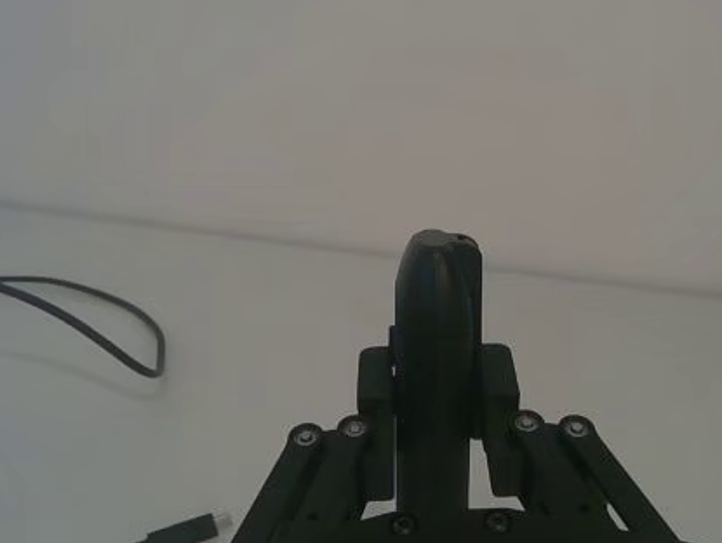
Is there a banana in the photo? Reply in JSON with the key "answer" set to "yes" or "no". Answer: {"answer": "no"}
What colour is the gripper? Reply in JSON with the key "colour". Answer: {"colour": "black"}
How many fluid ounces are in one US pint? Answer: There are 16 US fluid ounces in one US pint.
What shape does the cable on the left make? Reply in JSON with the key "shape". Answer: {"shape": "loop"}
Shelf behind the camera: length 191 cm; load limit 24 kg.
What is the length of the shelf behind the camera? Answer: 191 cm
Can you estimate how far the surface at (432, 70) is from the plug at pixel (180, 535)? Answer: roughly 14.0 inches
